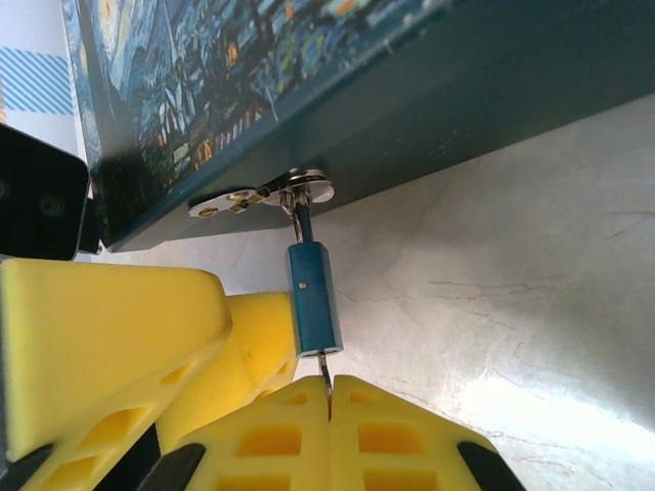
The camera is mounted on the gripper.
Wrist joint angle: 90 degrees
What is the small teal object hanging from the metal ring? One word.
Padlock
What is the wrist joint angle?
The wrist joint angle is 90 degrees.
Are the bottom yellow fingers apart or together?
Pinched together
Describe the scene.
Yellow gripper fingers pinch a thin piece of metal at the end of a small teal padlock. The padlock hangs from a metal latch on a dark teal box decorated with a swirling blue painting. A pale, marbled surface with fine cracks and a bright reflection lies beside the box.
Need depth of the key at (323, 366) from the camera. Report lengths in cm. Answer in JSON.
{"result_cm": 9.1}
The spot at pixel (582, 255) closer than 20 centimetres to the lens? Answer in JSON.
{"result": true}
